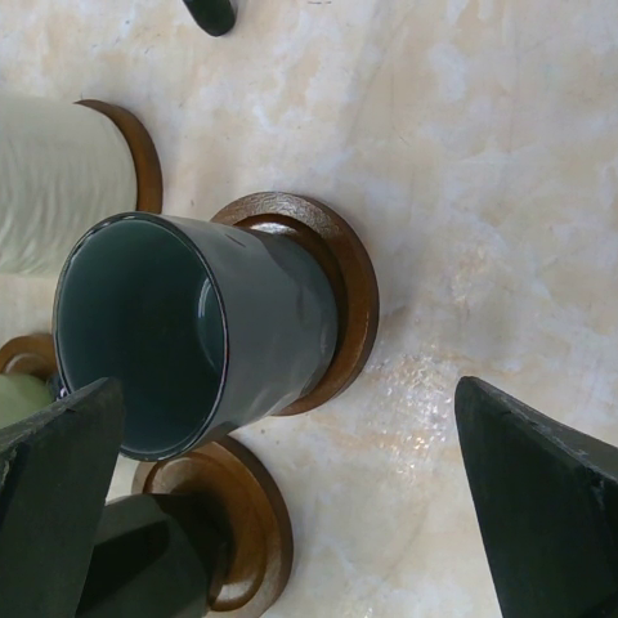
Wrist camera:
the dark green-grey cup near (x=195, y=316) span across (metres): 0.082
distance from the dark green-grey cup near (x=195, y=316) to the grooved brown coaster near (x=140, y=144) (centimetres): 11.0
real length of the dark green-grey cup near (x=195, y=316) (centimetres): 11.5
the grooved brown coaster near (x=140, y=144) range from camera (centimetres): 31.5
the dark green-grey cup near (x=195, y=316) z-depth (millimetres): 278
